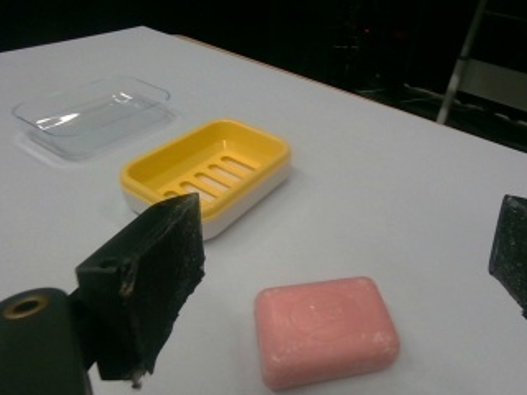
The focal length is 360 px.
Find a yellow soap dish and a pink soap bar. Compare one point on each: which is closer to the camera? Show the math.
Yellow soap dish: at (224, 162), depth ≈ 34.1 cm
Pink soap bar: at (325, 325), depth ≈ 19.7 cm
Comparison: 19.7 < 34.1
Closer to the camera: pink soap bar
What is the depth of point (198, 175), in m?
0.32
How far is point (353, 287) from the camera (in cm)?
22.0
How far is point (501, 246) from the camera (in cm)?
8.9
